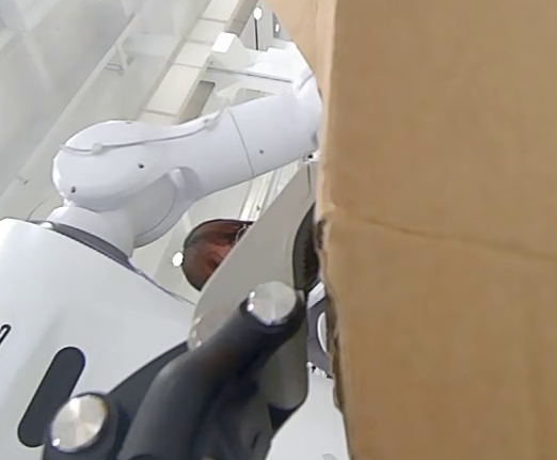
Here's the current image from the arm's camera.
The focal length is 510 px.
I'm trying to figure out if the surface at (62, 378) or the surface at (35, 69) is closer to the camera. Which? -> the surface at (62, 378)
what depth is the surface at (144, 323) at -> 45.7 centimetres
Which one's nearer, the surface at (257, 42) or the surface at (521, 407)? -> the surface at (521, 407)
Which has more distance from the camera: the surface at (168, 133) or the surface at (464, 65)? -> the surface at (168, 133)
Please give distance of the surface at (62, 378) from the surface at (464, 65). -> 40.4 centimetres
